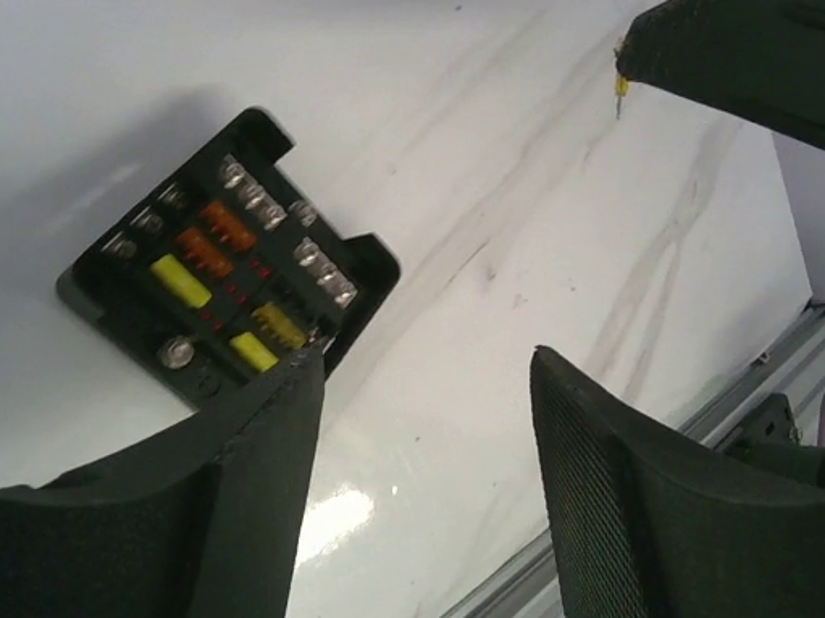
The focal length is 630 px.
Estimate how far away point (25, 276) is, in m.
0.197
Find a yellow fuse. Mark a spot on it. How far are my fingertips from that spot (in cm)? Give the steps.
Where the fingertips would meet: at (400, 356), depth ≈ 15.0 cm
Yellow fuse: at (170, 270), depth ≈ 19.4 cm
Ahead = object depth - fingertip depth = 19.4 - 15.0 = 4.4 cm
Right of the fingertips ≈ -7.3 cm
Down from the fingertips ≈ -2.1 cm
Distance = √(ahead² + right² + down²) = √(4.4² + (-7.3)² + (-2.1)²) = 8.8 cm
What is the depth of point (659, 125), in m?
0.441
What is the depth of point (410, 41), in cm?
30.9
